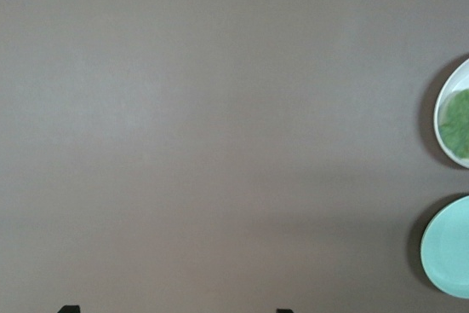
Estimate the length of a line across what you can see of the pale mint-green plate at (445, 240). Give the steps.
Actual span ~ 16.0 cm
Edges: (444, 207), (444, 292)
Apparent span = 292 - 207 = 85 px
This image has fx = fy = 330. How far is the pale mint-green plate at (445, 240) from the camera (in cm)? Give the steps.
Distance from the camera = focal length * actual span / apparent span = 330 * 16.0 / 85 = 62.1 cm
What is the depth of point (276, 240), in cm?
63.1
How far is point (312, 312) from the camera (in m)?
0.657
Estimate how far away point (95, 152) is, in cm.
61.7
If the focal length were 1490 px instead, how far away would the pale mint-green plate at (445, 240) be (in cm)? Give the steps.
Distance from the camera = focal length * actual span / apparent span = 1490 * 16.0 / 85 = 280.5 cm
